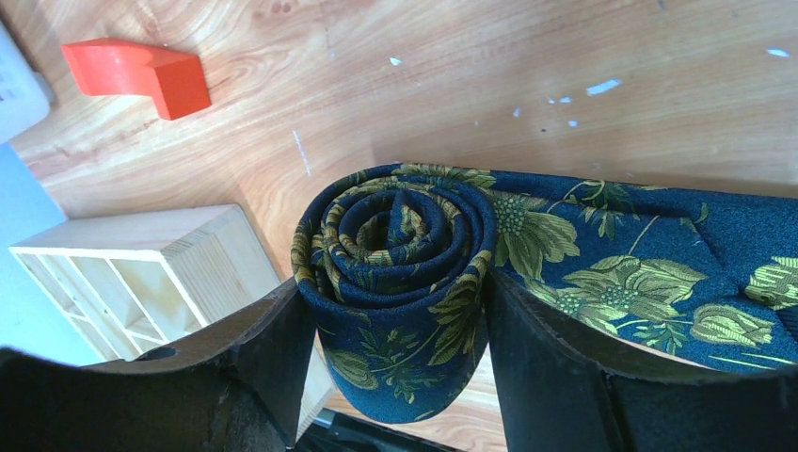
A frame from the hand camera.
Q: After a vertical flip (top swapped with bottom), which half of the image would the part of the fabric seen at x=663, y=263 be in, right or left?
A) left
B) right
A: B
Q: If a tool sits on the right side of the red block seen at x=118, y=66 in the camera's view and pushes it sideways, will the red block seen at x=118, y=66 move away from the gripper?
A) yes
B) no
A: A
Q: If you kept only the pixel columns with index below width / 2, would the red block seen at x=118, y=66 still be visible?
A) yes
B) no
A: A
